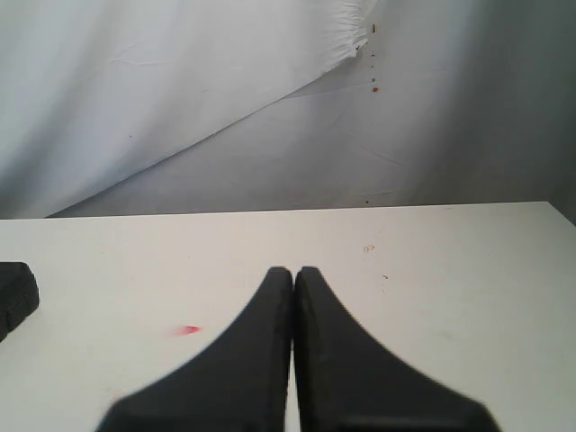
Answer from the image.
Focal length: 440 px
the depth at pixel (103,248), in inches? 24.8
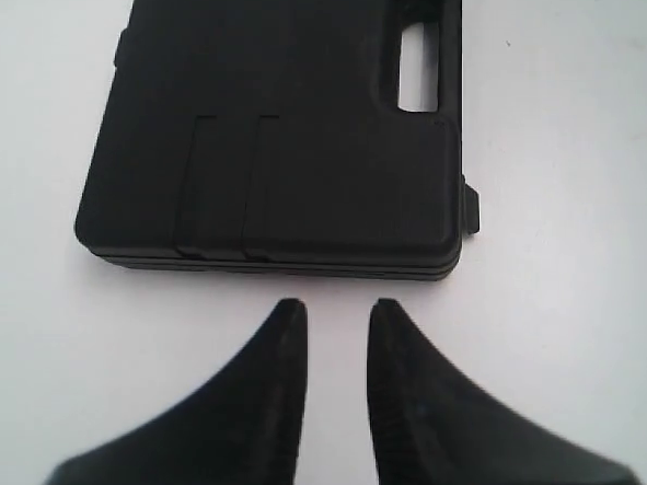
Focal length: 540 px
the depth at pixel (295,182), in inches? 11.6
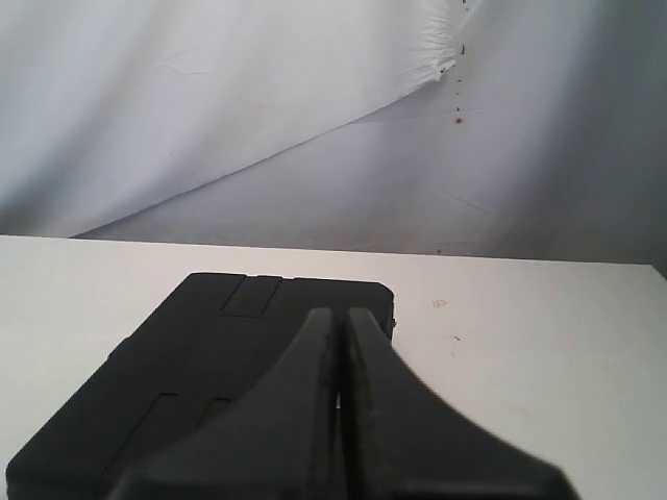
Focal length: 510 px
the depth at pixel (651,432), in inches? 16.0
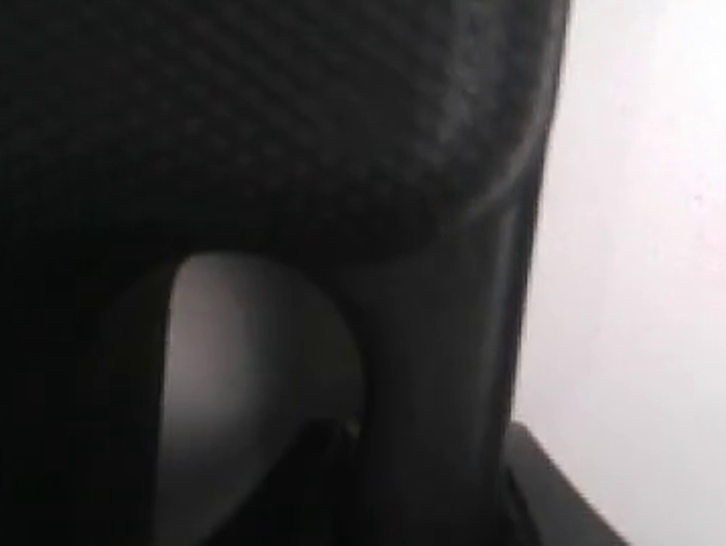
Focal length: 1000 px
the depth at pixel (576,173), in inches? 4.7
